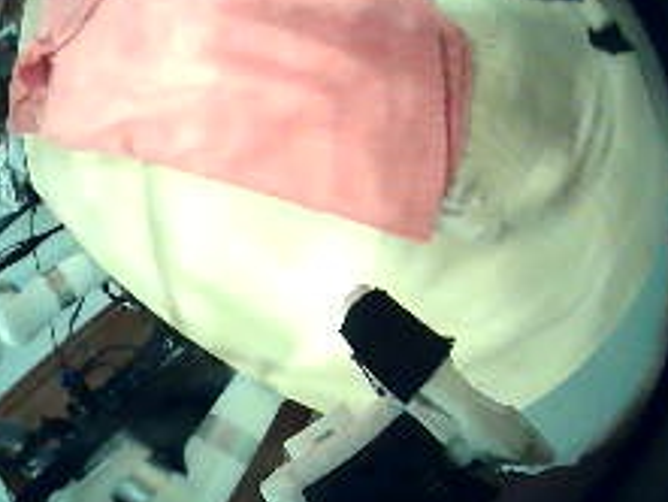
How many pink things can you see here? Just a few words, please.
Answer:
Just one
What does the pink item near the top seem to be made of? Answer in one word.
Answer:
Fabric
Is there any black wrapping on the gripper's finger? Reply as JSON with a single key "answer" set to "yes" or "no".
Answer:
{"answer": "yes"}
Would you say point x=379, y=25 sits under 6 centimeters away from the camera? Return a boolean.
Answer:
false
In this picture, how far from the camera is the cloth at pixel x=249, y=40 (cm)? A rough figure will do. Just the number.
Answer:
9
